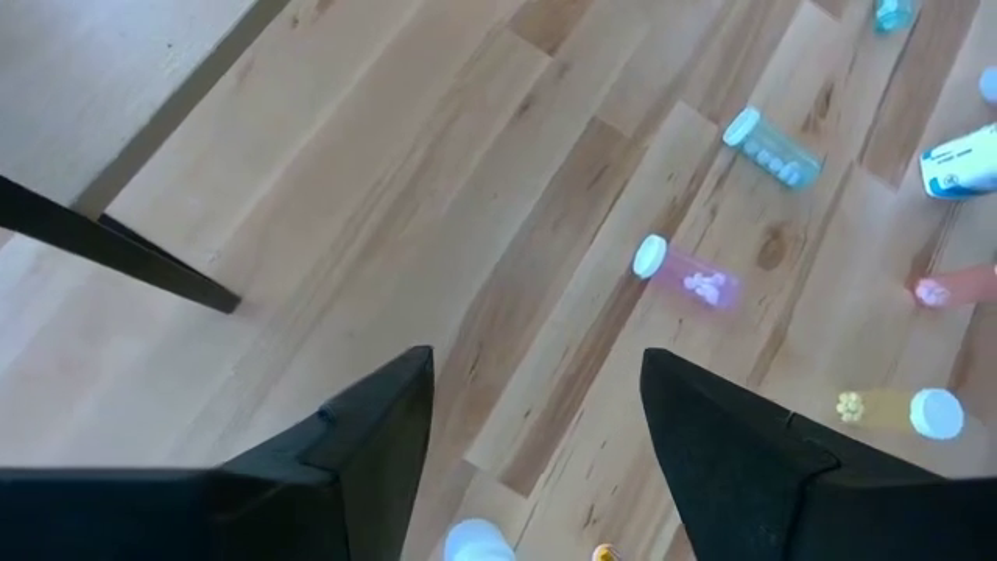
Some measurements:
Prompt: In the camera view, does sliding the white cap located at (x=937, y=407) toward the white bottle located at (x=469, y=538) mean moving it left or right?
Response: Left.

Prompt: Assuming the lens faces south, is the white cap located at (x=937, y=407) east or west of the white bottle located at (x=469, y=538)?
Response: West.

